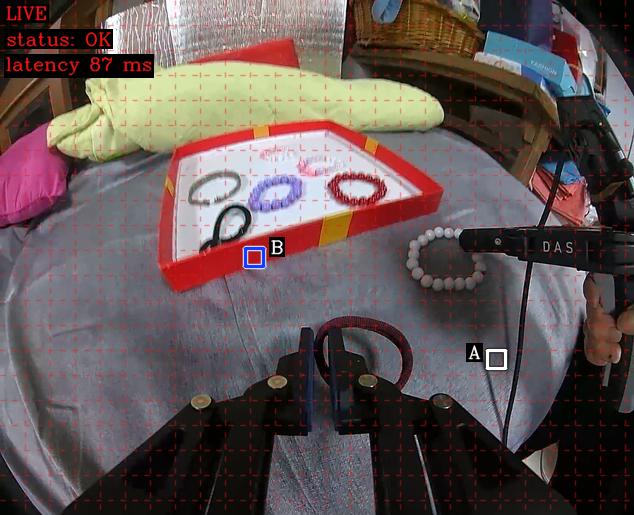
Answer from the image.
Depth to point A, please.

13.6 centimeters

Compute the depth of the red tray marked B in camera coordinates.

17.6 centimeters

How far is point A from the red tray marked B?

19.9 centimeters

